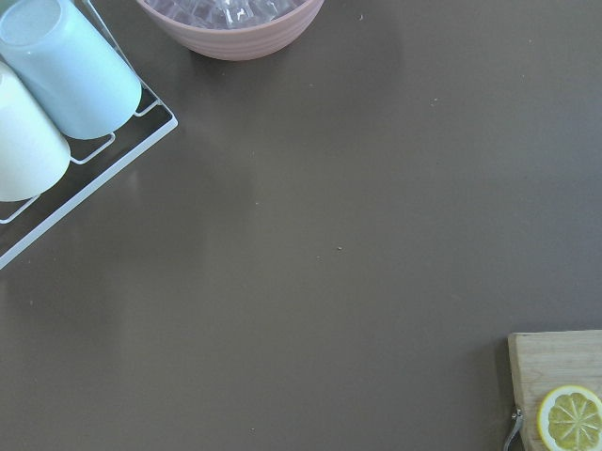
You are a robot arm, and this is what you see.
- measured depth of pixel <489, 309>: 0.394m
- pixel <373, 40> range from camera: 0.457m
- measured distance pixel <462, 259> to pixel <489, 309>: 0.050m
- distance from pixel <76, 411> to pixel <108, 296>: 0.098m
- range pixel <373, 40> to pixel <376, 119>: 0.090m
